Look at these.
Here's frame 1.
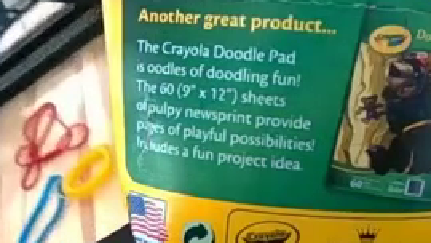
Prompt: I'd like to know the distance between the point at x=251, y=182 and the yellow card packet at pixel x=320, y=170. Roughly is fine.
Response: about 1cm

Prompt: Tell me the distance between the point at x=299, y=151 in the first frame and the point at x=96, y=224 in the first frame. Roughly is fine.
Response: about 38cm

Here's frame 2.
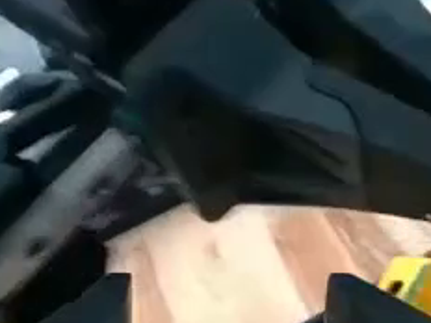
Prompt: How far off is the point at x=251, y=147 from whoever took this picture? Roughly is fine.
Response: about 13cm

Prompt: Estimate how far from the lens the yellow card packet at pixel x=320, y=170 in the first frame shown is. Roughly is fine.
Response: about 8cm

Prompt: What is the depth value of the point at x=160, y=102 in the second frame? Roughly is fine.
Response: about 11cm

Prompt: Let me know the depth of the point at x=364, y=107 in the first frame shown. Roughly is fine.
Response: about 7cm

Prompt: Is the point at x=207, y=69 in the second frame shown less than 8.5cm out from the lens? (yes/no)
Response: no

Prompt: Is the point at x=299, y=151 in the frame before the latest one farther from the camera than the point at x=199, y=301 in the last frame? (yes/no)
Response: no

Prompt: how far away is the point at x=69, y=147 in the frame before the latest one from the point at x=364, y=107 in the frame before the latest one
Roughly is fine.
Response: about 47cm

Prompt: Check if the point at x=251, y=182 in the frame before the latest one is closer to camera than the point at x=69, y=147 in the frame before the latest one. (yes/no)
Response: yes

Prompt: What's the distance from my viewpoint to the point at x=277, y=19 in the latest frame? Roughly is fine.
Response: about 14cm

